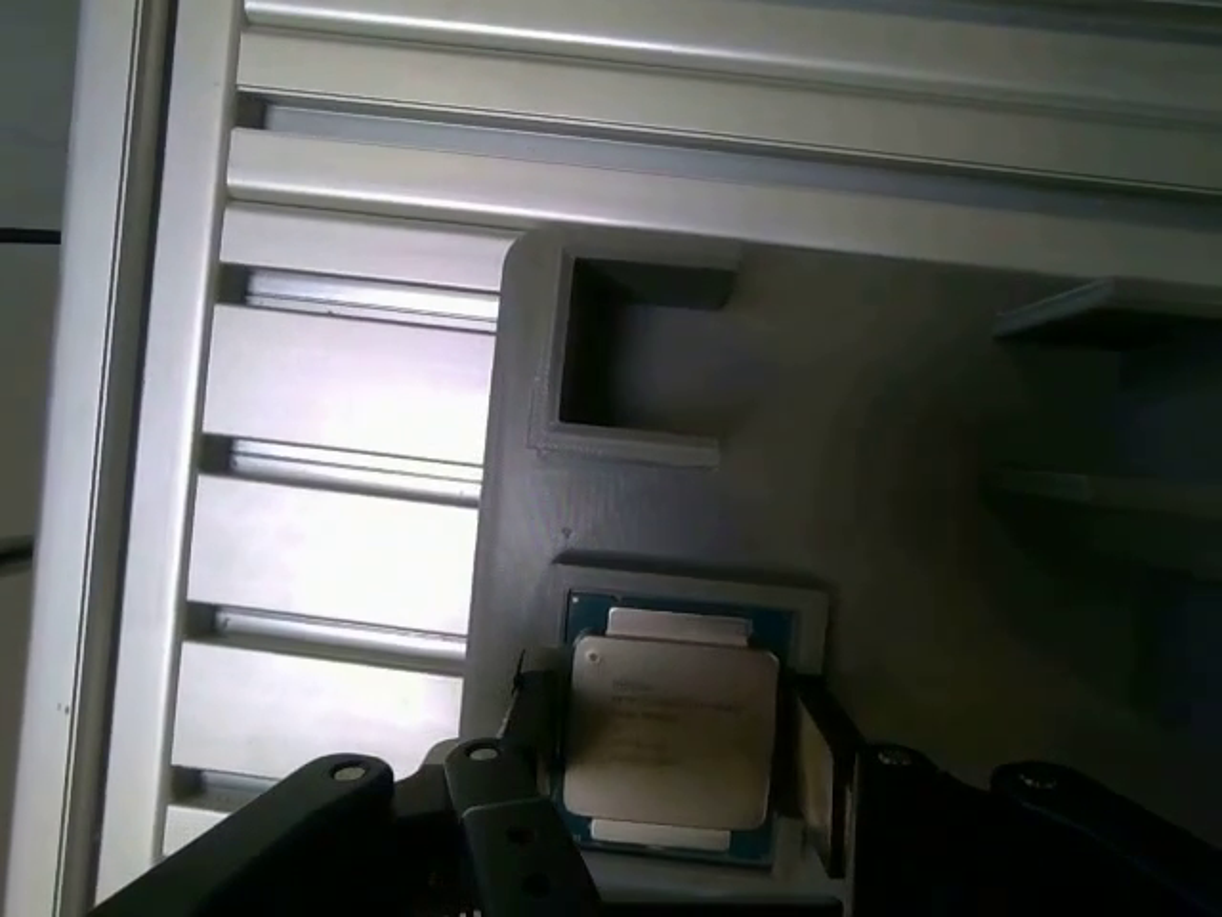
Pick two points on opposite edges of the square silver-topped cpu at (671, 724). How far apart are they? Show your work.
Actual size ≈ 3.8 cm
Edge pixels: (663, 823), (678, 642)
Size in the image = √((678 − 663)² + (823 − 642)²) = 182 px
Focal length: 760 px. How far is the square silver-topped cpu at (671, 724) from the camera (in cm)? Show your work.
Depth = focal length × actual size ÷ size in the image = 760 × 3.8 ÷ 182 = 15.9 cm
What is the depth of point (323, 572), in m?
0.175
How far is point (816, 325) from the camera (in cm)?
16.3
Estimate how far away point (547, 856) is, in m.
0.081
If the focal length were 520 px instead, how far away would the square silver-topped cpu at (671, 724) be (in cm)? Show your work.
Depth = focal length × actual size ÷ size in the image = 520 × 3.8 ÷ 182 = 10.9 cm
